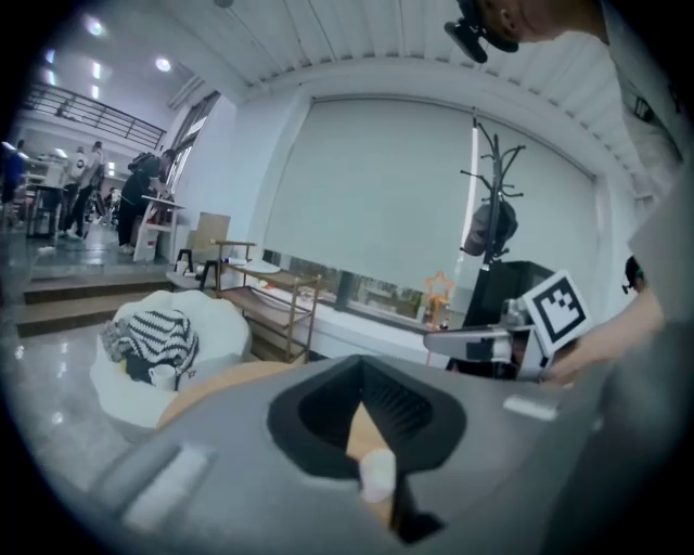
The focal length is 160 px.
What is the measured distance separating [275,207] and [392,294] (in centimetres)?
135.6

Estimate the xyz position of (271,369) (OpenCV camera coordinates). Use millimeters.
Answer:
(-268, 313, 454)

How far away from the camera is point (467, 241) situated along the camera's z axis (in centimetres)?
75.6

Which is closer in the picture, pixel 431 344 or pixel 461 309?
pixel 431 344

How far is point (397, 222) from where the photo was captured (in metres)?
1.189

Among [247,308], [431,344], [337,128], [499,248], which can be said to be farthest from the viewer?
[337,128]

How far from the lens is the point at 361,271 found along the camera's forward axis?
1.265 meters

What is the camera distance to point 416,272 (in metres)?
1.169

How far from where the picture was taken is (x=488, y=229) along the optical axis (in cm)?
62.5

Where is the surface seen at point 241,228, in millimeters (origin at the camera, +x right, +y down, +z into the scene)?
(-1044, -415, 1311)

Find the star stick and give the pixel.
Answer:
[438, 289]

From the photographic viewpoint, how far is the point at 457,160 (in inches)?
41.21

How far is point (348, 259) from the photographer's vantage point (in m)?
1.286

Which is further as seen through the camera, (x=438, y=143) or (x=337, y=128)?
(x=337, y=128)

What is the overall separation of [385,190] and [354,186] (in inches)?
10.25

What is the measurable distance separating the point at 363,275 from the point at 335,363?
1.177 metres

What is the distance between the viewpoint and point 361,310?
1.380 m

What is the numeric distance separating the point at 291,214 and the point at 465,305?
1656 millimetres
